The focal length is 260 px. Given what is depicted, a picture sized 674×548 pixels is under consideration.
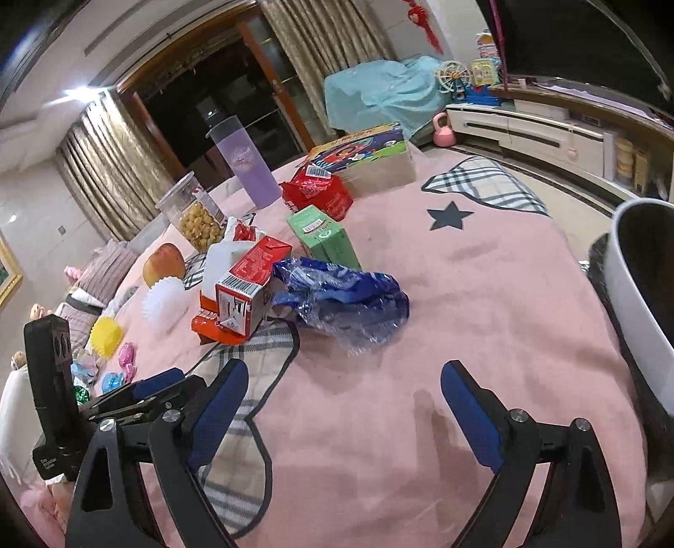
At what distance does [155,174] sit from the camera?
185.6cm

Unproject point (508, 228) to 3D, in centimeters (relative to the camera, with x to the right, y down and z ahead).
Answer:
(14.0, -5.2, 18.3)

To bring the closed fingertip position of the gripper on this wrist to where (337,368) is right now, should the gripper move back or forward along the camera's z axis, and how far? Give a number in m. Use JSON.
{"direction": "forward", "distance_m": 0.037}

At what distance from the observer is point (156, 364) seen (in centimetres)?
26.7

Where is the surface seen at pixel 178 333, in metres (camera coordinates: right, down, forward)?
(-0.217, 0.058, 0.291)

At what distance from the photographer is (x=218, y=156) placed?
313.2 cm

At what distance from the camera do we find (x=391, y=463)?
0.110 metres

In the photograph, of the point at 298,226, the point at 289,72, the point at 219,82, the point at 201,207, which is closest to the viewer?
the point at 298,226

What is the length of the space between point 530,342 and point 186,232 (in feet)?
1.784

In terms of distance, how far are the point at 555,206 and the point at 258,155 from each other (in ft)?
3.756

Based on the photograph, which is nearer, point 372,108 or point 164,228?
point 372,108

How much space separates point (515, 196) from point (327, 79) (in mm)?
2447

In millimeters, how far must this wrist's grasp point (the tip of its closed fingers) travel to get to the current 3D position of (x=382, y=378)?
34

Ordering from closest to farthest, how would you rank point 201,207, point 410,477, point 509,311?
point 410,477 < point 509,311 < point 201,207

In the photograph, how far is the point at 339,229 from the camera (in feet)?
0.654

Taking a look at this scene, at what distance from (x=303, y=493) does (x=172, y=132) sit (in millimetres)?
3941

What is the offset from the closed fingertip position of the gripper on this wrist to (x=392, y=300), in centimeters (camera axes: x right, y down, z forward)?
(3.0, -3.0, 3.1)

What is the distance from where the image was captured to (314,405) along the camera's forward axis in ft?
0.503

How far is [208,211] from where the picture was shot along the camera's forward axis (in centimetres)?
43.6

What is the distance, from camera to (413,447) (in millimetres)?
112

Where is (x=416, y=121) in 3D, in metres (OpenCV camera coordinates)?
(0.507, -1.153, 1.458)

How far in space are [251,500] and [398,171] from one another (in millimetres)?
356

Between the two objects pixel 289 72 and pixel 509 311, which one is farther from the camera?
pixel 289 72

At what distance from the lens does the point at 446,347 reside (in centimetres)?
14.4

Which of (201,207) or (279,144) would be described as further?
(279,144)

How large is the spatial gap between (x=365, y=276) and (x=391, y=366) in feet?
0.187

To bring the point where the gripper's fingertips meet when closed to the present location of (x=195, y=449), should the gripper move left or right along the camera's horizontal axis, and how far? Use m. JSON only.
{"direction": "left", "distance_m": 0.046}
